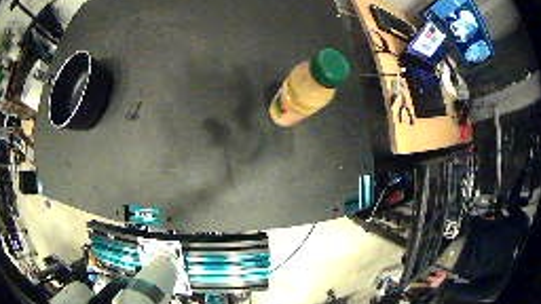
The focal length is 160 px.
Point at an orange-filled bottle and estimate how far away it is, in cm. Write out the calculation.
Pixel: (307, 89)
Endpoints: (291, 71), (324, 104)
Apparent size = √((324 − 291)² + (104 − 71)²) = 47 px
Actual size ≈ 5.8 cm
Distance from the camera = focal length × actual size / apparent size = 160 × 5.8 / 47 = 19.7 cm
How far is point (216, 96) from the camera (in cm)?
34.5
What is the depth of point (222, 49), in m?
0.37
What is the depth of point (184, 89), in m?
0.34
